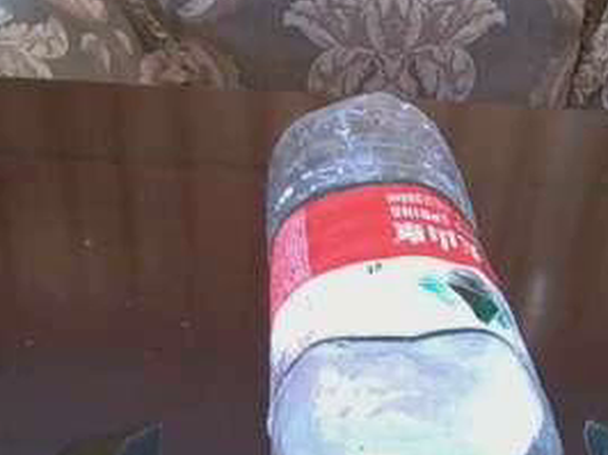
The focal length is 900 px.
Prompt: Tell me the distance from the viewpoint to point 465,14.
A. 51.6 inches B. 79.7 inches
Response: A.

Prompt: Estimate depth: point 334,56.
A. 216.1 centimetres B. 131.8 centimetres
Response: B.

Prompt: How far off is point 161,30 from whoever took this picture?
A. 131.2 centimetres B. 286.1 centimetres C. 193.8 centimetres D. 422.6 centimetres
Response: A.

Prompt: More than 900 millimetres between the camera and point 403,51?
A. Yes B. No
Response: A.

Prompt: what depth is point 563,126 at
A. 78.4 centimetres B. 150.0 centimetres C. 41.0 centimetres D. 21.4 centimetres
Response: C.

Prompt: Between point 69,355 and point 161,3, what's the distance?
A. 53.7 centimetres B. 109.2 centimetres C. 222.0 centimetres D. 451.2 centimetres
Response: B.

